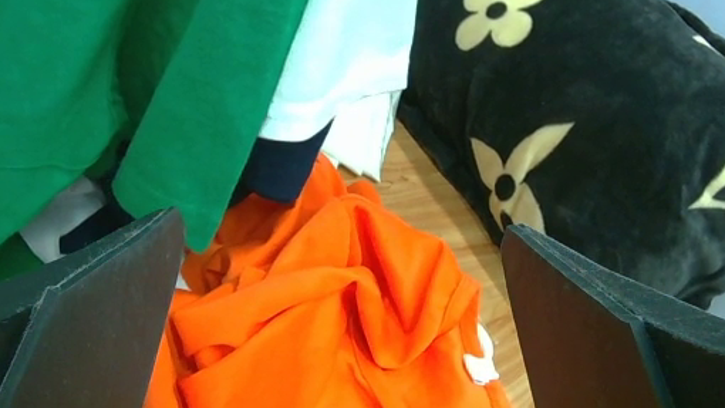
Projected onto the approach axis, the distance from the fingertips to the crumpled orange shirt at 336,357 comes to 1.3 in.
